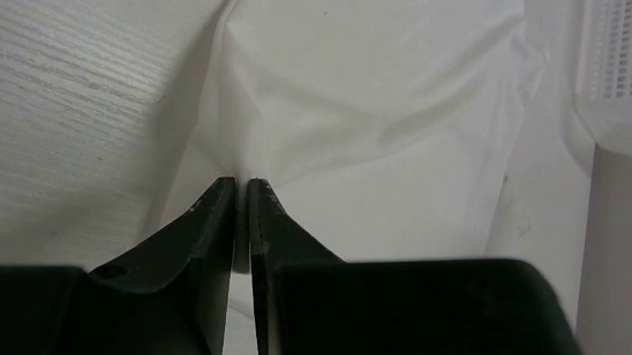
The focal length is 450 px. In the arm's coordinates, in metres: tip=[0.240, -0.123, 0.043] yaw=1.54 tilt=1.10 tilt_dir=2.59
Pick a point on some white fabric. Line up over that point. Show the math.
White fabric: pixel (376, 69)
Spot straight below the gripper: (235, 188)
Error right in the picture ≈ 0.132 m
Error up in the picture ≈ 0.057 m
Picture right, in the arm's axes = (cos(yaw), sin(yaw)) = (cos(1.54), sin(1.54)) = (0.031, 1.000)
Picture up, in the arm's axes = (-sin(yaw), cos(yaw)) = (-1.000, 0.031)
Move = error right × picture right + error up × picture up = 0.132 × (0.031, 1.000) + 0.057 × (-1.000, 0.031) = (-0.053, 0.134) m
New position = tip + move = (0.240, -0.123) + (-0.053, 0.134) = (0.187, 0.011) m
Length of the move = √((-0.053)² + 0.134²) = 0.144 m
Already lined up (within 0.02 m)? 0.144 ≥ 0.02, so no
